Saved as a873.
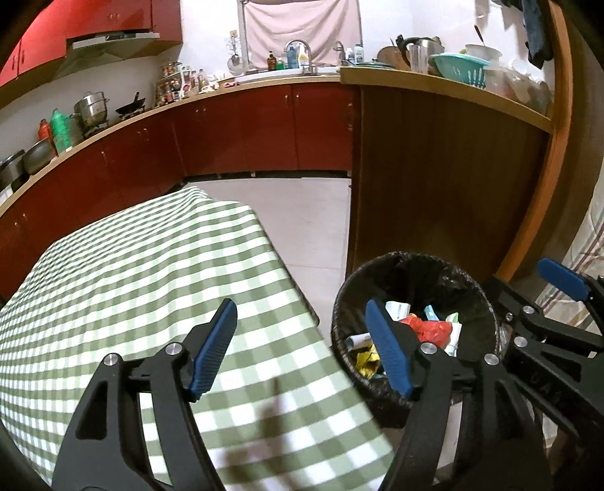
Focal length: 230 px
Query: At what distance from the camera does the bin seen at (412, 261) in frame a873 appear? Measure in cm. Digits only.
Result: 31.4
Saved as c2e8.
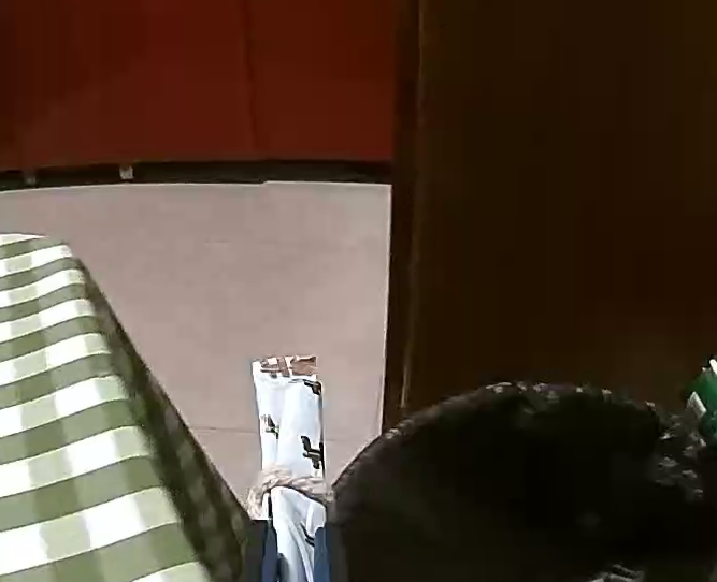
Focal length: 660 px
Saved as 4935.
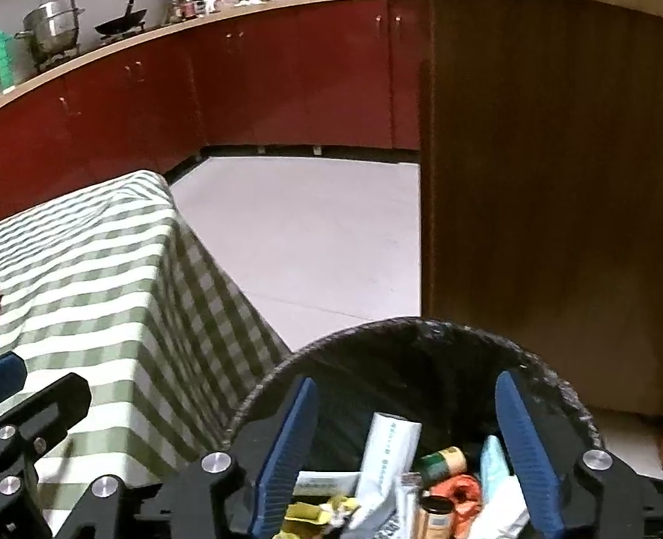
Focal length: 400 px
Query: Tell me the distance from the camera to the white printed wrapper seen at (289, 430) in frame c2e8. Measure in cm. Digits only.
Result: 13.0
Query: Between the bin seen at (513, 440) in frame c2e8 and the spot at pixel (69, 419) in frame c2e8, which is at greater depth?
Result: bin seen at (513, 440) in frame c2e8
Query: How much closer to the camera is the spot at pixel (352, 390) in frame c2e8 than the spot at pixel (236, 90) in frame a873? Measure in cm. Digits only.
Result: 21.0
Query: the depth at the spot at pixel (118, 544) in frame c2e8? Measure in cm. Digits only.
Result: 15.9
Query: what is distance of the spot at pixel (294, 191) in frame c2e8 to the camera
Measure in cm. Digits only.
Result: 175.6
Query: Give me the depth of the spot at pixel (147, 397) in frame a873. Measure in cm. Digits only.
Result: 12.6
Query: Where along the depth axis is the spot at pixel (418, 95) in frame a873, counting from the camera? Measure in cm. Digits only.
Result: 36.9
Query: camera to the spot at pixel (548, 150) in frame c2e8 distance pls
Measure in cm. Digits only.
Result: 51.5
